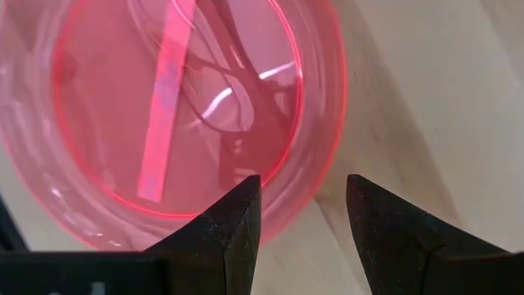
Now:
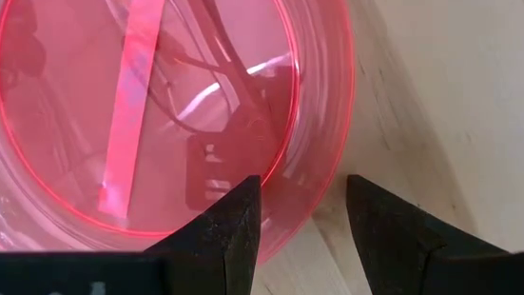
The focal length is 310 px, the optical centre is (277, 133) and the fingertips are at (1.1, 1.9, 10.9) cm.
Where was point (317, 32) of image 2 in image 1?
[314, 42]
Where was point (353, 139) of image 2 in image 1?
[348, 135]
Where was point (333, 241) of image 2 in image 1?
[333, 219]
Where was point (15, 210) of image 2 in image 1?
[74, 196]
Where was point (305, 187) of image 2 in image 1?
[308, 175]
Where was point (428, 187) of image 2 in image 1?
[415, 178]
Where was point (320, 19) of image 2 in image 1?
[318, 33]
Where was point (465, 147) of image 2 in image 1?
[444, 142]
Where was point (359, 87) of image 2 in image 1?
[351, 88]
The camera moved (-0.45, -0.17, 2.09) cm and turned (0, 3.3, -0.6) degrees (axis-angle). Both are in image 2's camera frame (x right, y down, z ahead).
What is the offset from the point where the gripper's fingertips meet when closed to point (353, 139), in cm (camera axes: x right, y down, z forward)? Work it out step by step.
In image 1: (348, 135)
Lens distortion: small
Without the rotation = (348, 135) rotated by (0, -3.3, 0.6) degrees = (329, 136)
Disparity in x = 329 - 353 = -24 px
Pixels from centre = 329 - 277 = 52 px
Depth = (focal length × move right - pixels from centre × move ahead) / disparity = (310 × (-0.45) - 52 × 2.09) / (-24) = (-139.5 - 108.68) / (-24) = -248.18 / (-24) = 10.3 cm
Right of the camera = (x - centre x) × depth / focal length = (353 - 277) × 10.3 / 310 = 2.5 cm
Down from the camera = (y - centre y) × depth / focal length = (139 - 133) × 10.3 / 310 = 0.2 cm
From the fingertips = (right, down, depth) - fingertips = (2.5, 0.2, 10.3) - (1.1, 1.9, 10.9) = (1.4, -1.7, -0.6) cm
If I closed now, would that point be between the fingertips? maybe
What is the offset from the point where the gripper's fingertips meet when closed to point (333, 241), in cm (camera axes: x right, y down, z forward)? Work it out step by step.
In image 1: (333, 219)
Lens distortion: small
Without the rotation = (333, 219) rotated by (0, -3.3, 0.6) degrees = (314, 219)
Disparity in y = 219 - 241 = -22 px
Pixels from centre = 219 - 133 = 86 px
Depth = (focal length × move down - pixels from centre × move ahead) / disparity = (310 × (-0.17) - 86 × 2.09) / (-22) = (-52.7 - 179.74) / (-22) = -232.44 / (-22) = 10.6 cm
Right of the camera = (x - centre x) × depth / focal length = (333 - 277) × 10.6 / 310 = 1.9 cm
Down from the camera = (y - centre y) × depth / focal length = (241 - 133) × 10.6 / 310 = 3.7 cm
From the fingertips = (right, down, depth) - fingertips = (1.9, 3.7, 10.6) - (1.1, 1.9, 10.9) = (0.8, 1.8, -0.3) cm
If I closed now, would that point be between the fingertips? maybe
